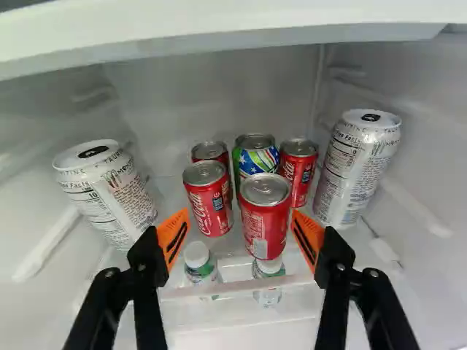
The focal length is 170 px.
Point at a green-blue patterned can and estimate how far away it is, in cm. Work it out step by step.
Pixel: (255, 157)
Opposite edges: (234, 164), (278, 158)
Size in pixels = √((278 - 234)² + (164 - 158)²) = 44 px
True size ≈ 6.1 cm
Distance from the camera = focal length × true size / size in pixels = 170 × 6.1 / 44 = 23.6 cm
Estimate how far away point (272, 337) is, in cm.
30.6
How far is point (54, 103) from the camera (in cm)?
19.4
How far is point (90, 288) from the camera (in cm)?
10.1
